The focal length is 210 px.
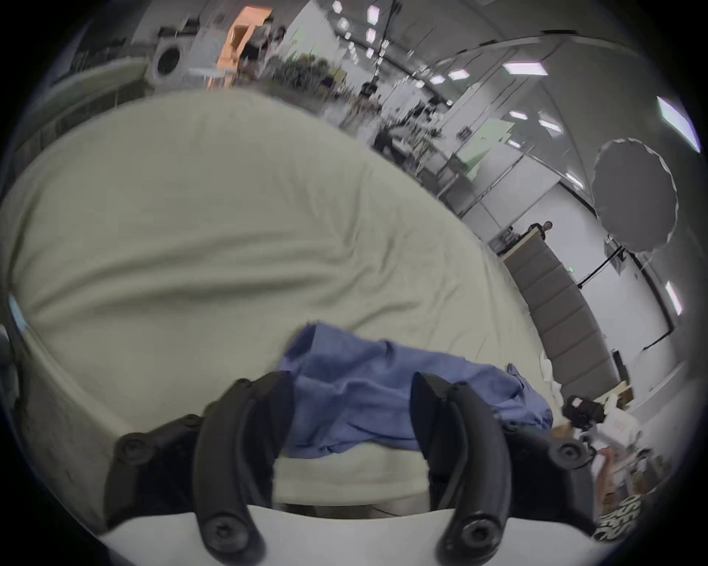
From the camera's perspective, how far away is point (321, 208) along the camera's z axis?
32.6 centimetres

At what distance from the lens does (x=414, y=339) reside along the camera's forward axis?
273 millimetres

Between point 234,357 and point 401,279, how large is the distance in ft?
0.874

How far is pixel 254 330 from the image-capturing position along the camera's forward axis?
169 mm

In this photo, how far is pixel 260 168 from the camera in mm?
303

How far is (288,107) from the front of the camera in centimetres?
67.8

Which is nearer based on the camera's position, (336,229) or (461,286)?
(336,229)

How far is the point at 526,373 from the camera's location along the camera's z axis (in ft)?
1.565

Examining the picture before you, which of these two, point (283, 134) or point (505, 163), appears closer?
point (283, 134)

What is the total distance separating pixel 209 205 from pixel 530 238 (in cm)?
170.6

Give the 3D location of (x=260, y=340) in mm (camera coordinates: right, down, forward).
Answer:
(-81, 49, 167)

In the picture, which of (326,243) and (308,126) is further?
(308,126)

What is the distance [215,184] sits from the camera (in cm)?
22.9

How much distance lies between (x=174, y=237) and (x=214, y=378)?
146 mm

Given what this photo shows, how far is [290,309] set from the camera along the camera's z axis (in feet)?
0.661

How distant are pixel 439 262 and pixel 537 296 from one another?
1.034m

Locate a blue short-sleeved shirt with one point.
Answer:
(386, 394)

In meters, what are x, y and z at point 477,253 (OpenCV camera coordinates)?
(0.567, -0.140, 0.852)
